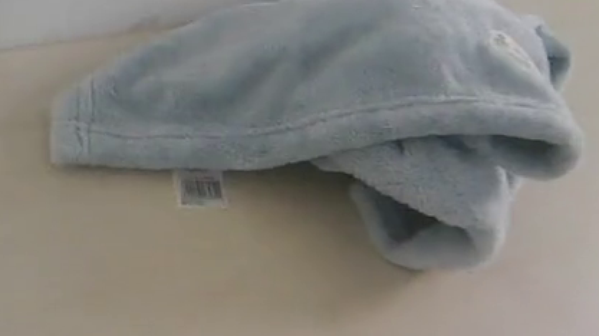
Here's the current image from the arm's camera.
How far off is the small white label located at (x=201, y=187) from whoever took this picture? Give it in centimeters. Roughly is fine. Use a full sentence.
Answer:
The depth of the small white label located at (x=201, y=187) is 40 centimeters.
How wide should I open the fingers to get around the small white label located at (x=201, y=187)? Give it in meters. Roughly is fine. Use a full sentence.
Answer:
The width across the small white label located at (x=201, y=187) works out to 0.03 meters.
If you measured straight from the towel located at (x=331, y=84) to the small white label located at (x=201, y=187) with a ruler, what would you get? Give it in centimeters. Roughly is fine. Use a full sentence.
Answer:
The Euclidean distance from the towel located at (x=331, y=84) to the small white label located at (x=201, y=187) measures 9 centimeters.
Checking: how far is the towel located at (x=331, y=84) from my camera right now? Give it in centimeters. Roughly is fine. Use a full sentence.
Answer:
From the viewpoint of this photo, the towel located at (x=331, y=84) is 38 centimeters away.
